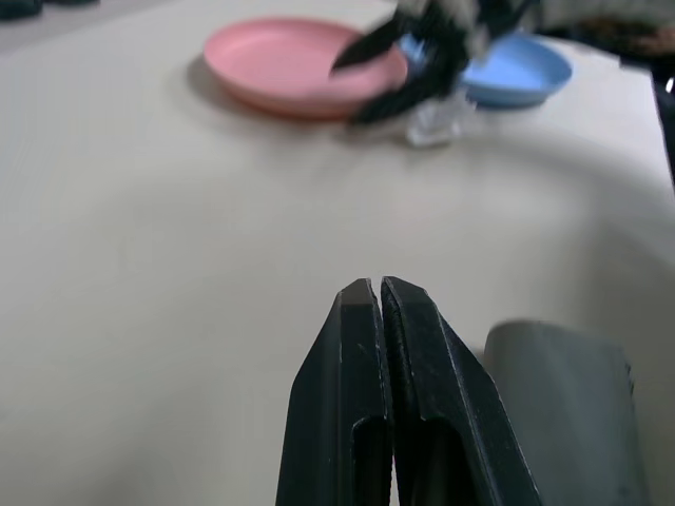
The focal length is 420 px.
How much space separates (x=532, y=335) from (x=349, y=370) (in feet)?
0.465

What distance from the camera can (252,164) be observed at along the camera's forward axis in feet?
0.976

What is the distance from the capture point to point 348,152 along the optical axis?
32.0 centimetres

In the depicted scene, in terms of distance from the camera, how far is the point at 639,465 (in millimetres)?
150

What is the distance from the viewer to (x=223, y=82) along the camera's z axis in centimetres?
35.5

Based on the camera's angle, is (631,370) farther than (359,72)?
No

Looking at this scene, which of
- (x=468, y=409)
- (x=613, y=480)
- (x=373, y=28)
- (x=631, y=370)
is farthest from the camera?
(x=373, y=28)

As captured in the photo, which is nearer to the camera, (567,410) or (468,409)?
(468,409)

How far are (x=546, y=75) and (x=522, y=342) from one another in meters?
0.408

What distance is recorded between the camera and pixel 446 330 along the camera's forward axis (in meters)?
0.074

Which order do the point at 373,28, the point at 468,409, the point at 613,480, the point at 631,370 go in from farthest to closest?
the point at 373,28 → the point at 631,370 → the point at 613,480 → the point at 468,409

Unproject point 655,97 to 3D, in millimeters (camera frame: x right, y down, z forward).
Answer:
(363, -180, 472)

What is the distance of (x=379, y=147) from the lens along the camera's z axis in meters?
0.328

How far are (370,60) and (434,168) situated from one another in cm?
11.8

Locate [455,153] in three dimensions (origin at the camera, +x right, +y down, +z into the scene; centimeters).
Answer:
(9.3, -8.1, 33.2)

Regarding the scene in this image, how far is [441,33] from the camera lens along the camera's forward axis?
29.9 cm

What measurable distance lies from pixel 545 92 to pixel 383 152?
0.213 metres

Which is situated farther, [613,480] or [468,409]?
[613,480]

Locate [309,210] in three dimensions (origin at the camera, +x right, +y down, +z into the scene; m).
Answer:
(-0.018, -0.028, 0.268)

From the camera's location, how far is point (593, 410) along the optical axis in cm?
15.6

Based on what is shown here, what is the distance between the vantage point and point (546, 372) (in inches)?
6.52

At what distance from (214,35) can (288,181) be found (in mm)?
228

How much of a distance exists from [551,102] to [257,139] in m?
0.307
